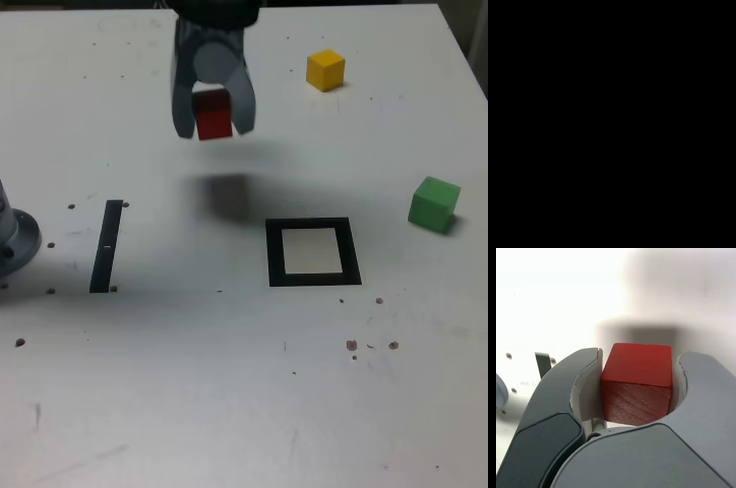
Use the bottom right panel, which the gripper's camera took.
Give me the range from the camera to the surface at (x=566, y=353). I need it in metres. 0.239m
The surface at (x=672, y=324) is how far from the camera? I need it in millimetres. 200mm
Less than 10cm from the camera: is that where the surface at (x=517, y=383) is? no
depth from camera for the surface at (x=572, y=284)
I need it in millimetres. 189mm
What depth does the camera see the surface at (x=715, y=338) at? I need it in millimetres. 203mm
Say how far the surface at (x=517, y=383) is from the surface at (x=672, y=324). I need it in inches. 9.0in
